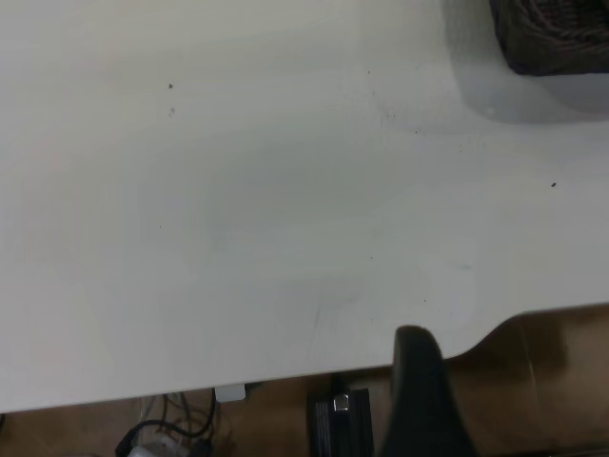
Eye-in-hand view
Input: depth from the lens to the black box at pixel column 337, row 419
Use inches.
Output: The camera is 41 in from the black box at pixel column 337, row 419.
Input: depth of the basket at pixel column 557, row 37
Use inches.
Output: The camera is 14 in from the basket at pixel column 557, row 37.
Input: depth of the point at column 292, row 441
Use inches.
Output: The camera is 43 in from the point at column 292, row 441.
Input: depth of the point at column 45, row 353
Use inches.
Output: The camera is 16 in from the point at column 45, row 353.
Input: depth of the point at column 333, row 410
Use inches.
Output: The camera is 41 in from the point at column 333, row 410.
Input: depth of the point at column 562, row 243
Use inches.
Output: The camera is 16 in from the point at column 562, row 243.
